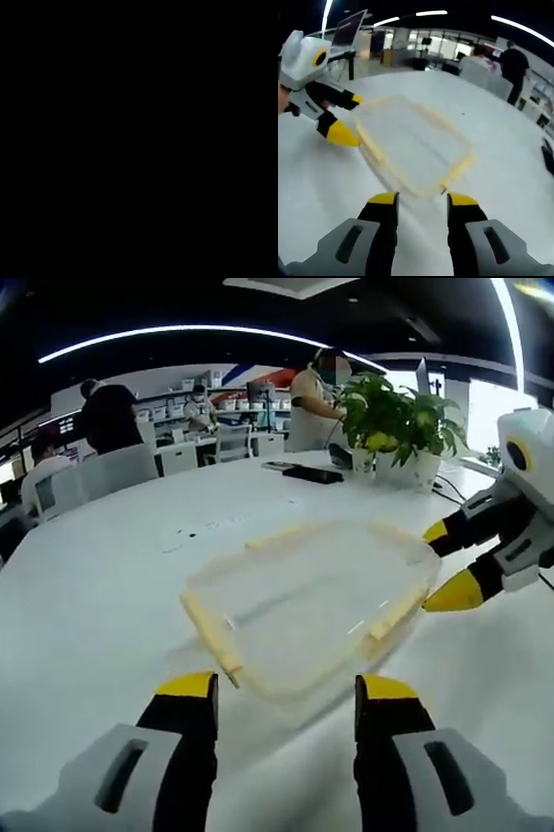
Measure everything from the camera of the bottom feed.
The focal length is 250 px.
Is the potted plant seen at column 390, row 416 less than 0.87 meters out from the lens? yep
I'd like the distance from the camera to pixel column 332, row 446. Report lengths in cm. 75.8 centimeters
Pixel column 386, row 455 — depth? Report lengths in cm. 56.8 centimeters
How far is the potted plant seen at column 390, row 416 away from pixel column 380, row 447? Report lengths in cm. 9.4 centimeters
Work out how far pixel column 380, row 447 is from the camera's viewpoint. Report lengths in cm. 52.3 centimeters
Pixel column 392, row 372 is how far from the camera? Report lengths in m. 4.579 meters
